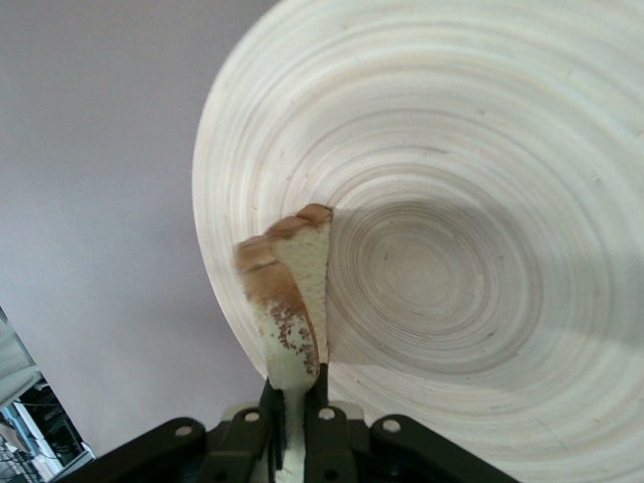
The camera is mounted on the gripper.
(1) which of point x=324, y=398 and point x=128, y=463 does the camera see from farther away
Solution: Point x=324, y=398 is further.
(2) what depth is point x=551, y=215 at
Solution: Estimated at 6.3 inches.
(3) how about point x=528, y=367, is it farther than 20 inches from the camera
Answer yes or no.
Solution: no
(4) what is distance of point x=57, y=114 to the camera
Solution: That's 15.2 inches.
